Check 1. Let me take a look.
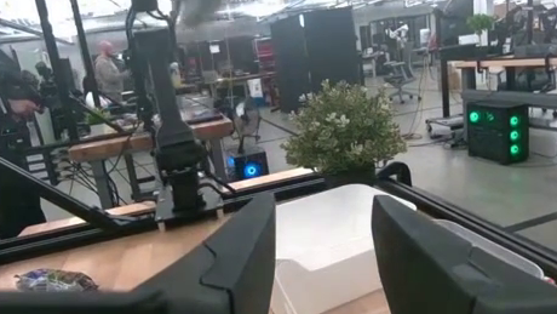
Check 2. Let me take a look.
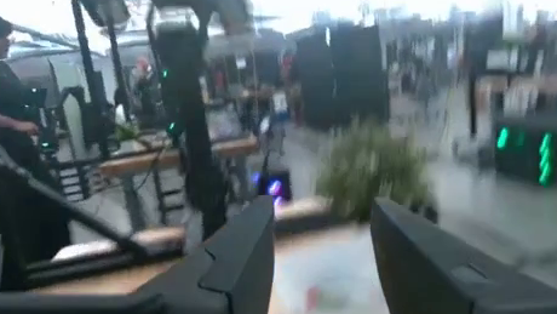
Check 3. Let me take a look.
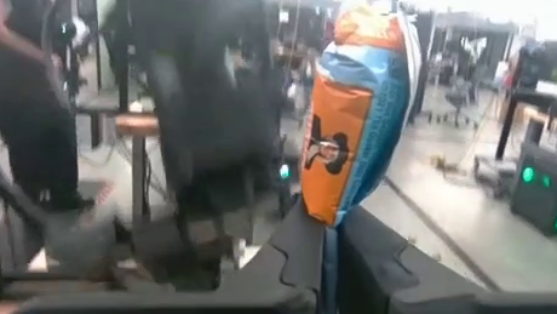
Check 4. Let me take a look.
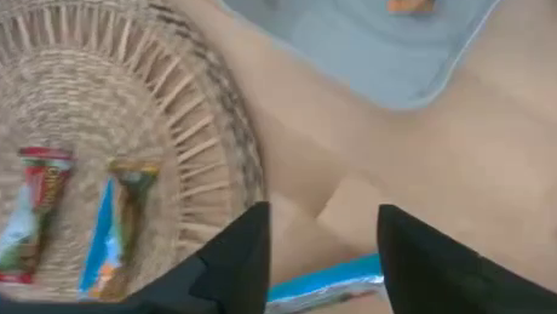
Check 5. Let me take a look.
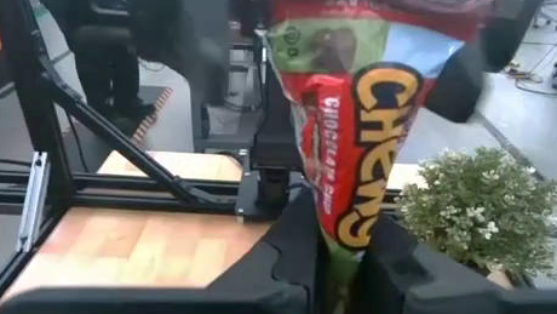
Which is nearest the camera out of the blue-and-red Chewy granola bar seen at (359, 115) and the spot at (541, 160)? the blue-and-red Chewy granola bar seen at (359, 115)
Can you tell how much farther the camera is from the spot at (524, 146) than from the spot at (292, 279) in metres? 2.71 m
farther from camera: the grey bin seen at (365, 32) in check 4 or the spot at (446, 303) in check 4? the grey bin seen at (365, 32) in check 4
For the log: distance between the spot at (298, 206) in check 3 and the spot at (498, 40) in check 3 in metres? 5.19 m
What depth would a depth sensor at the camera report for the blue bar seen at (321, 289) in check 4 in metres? 0.25 m
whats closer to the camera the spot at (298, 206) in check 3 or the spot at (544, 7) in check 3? the spot at (298, 206) in check 3
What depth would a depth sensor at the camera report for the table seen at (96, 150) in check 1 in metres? 1.88 m
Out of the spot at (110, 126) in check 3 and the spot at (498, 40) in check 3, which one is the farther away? the spot at (498, 40) in check 3
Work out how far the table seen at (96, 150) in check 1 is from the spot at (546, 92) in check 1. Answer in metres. 3.38 m
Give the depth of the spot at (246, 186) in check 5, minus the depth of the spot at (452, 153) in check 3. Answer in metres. -4.06 m
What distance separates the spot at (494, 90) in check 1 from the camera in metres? 3.70 m
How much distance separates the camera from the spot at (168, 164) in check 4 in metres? 0.31 m
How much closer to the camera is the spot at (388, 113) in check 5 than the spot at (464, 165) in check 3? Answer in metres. 4.47 m
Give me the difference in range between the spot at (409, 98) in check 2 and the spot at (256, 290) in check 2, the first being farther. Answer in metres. 4.75 m
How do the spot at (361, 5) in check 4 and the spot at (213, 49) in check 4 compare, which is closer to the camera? the spot at (361, 5) in check 4
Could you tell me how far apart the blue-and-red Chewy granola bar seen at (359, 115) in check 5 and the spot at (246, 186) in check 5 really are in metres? 0.65 m
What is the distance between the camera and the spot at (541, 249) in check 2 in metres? 2.25 m
